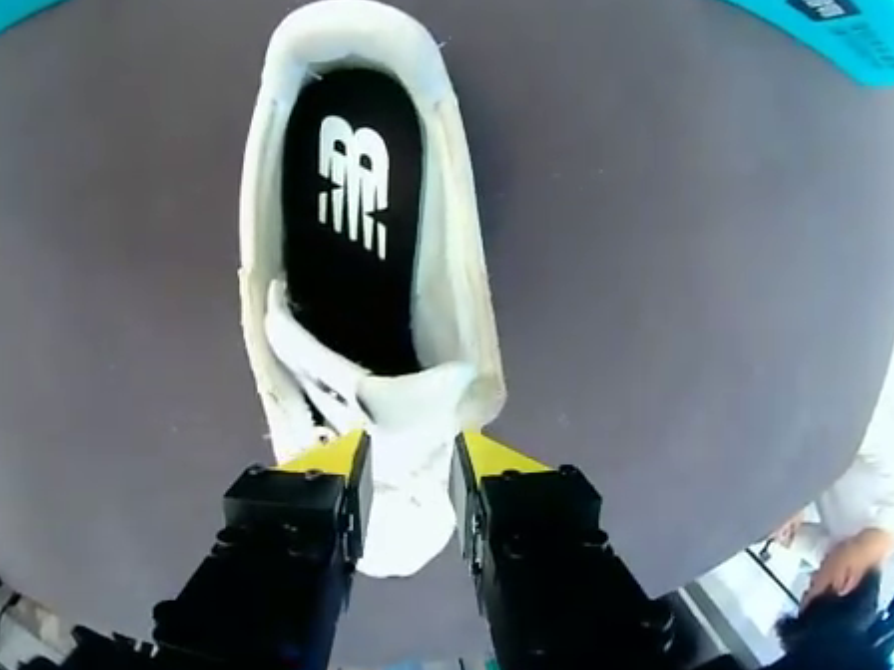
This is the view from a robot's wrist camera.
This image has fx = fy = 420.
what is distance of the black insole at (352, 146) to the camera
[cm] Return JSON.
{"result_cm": 16.5}
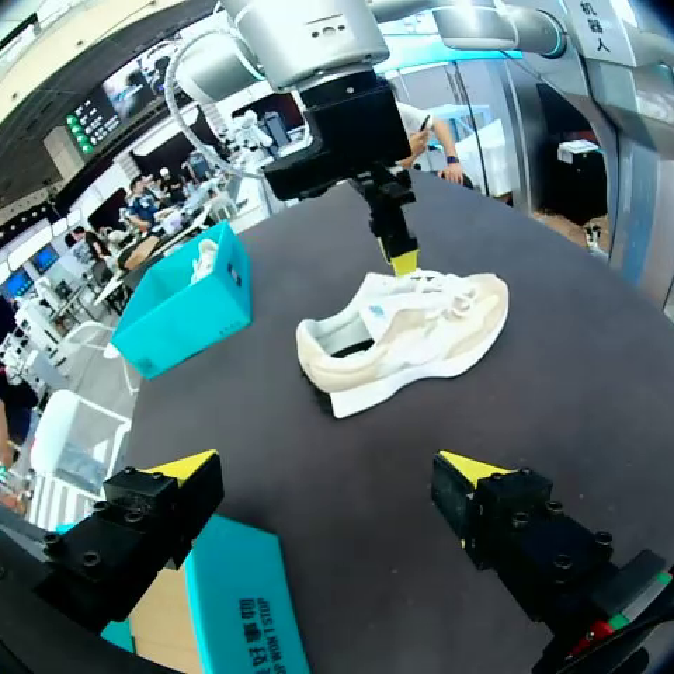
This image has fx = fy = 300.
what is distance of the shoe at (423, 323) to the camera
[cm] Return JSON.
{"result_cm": 30.4}
